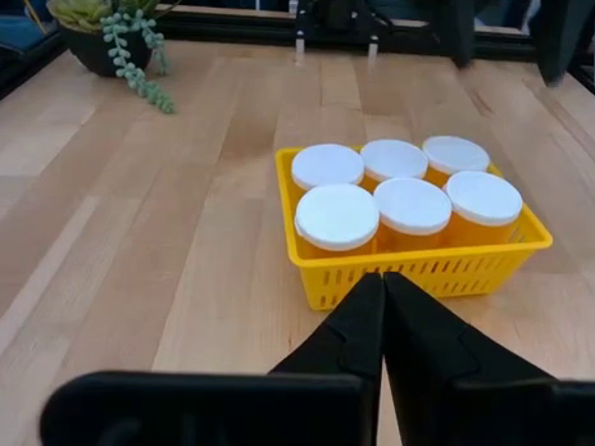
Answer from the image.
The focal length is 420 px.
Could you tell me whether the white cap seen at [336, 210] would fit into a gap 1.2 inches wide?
No.

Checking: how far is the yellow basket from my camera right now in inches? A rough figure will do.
10

